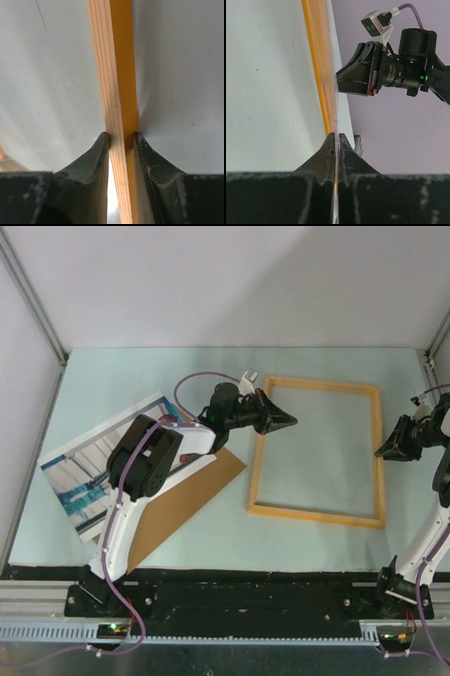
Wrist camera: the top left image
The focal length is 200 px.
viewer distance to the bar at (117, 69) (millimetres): 108
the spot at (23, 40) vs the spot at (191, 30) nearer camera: spot at (191, 30)
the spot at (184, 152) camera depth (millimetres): 132
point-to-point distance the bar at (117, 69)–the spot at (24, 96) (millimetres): 161
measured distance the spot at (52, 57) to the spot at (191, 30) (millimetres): 115
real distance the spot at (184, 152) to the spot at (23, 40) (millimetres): 162
